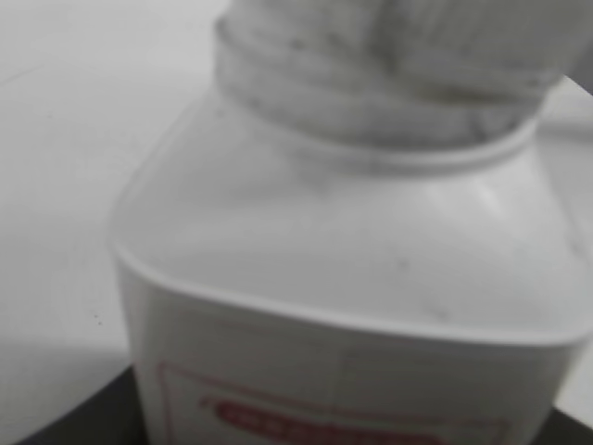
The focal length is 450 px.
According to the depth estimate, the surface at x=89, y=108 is 259 mm from the camera.
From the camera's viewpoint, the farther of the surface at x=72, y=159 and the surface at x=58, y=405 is the surface at x=72, y=159.
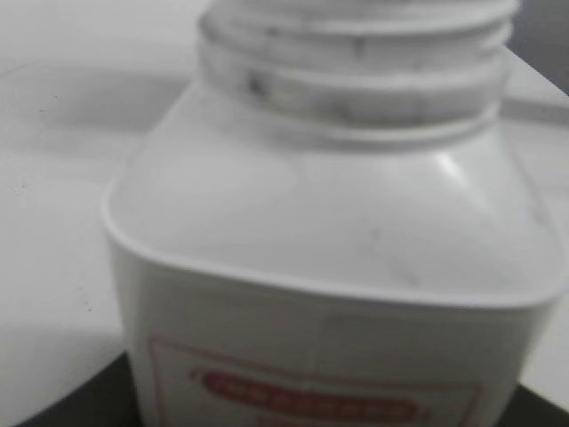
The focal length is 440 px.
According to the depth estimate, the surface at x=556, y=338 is 158 mm from the camera.
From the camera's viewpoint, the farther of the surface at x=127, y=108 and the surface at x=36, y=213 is the surface at x=127, y=108.
